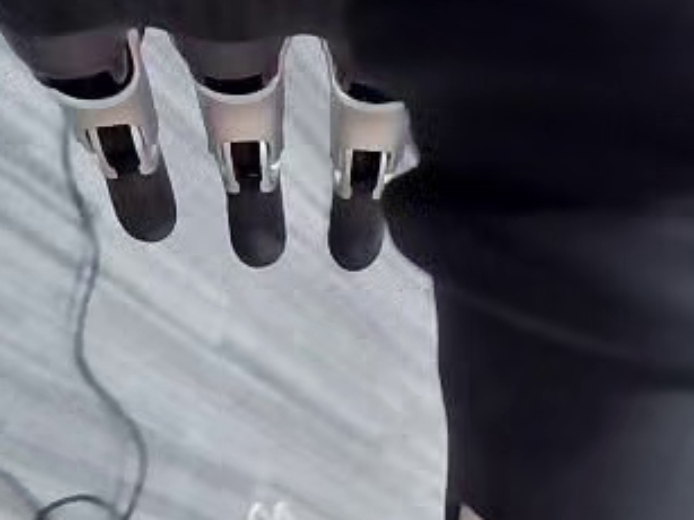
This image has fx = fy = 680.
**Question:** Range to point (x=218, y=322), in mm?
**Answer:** The camera is 892 millimeters from point (x=218, y=322).

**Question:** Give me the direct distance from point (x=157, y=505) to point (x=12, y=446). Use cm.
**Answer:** I'd say 17.3 centimeters.

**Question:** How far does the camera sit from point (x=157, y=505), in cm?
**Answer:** 74.9 centimeters, roughly.

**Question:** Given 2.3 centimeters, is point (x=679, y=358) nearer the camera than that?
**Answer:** No

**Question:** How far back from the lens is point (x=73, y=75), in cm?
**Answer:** It's roughly 12.3 centimeters from the lens.

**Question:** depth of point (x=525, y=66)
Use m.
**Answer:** Close to 0.053 meters.

